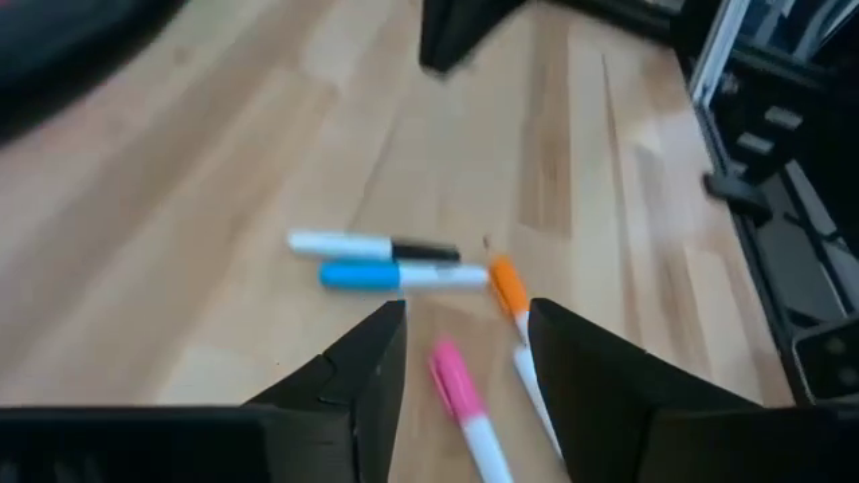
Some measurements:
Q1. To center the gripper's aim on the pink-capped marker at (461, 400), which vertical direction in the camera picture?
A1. Down.

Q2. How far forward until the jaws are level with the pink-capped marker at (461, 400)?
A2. 0.057 m.

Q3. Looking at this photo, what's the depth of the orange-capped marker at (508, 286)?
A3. 0.233 m.

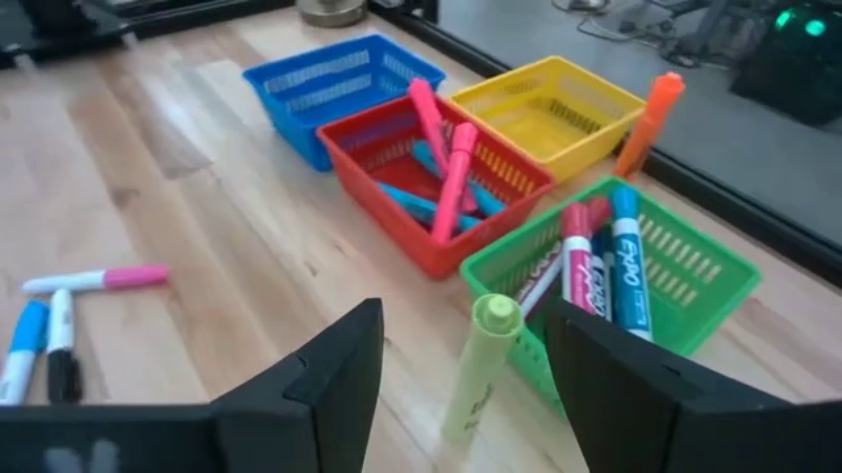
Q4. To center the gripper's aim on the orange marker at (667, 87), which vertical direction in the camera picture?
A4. Up.

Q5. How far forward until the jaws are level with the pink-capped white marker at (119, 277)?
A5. 0.159 m.

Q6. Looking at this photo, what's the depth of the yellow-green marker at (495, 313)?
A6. 0.150 m.

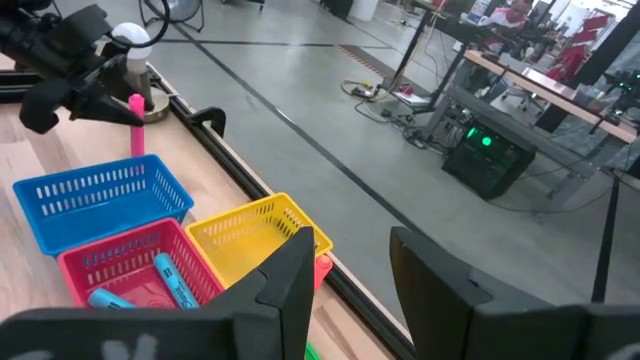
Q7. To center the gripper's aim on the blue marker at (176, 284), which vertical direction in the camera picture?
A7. Down.

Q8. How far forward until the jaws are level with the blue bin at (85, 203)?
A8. 0.276 m.

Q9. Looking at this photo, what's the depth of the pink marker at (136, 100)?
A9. 0.443 m.

